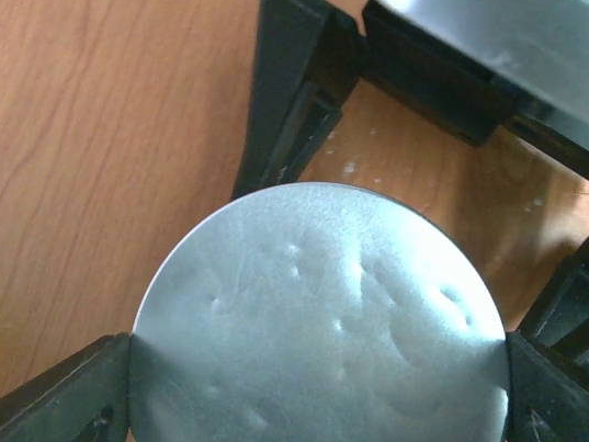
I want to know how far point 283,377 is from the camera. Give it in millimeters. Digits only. 92
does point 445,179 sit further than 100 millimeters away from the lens Yes.
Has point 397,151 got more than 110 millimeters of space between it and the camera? Yes.
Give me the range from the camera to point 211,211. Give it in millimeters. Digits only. 165
